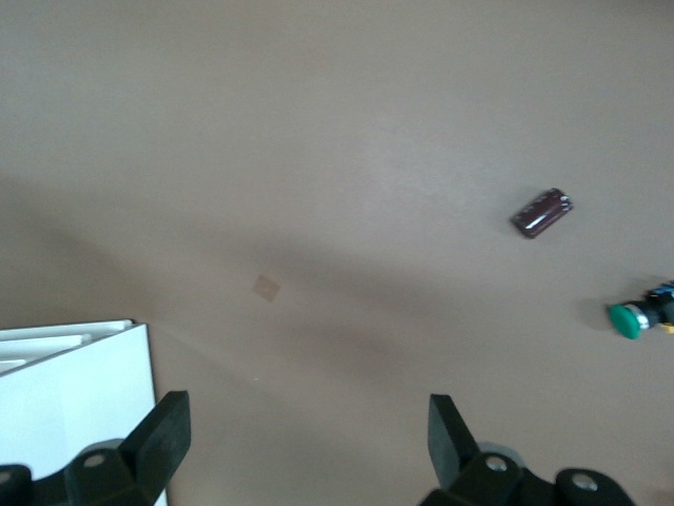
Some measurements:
TCP approach distance the dark red capacitor: 258 mm.
wrist image vertical delta from the gripper's centerline to the dark red capacitor: 81 mm up.
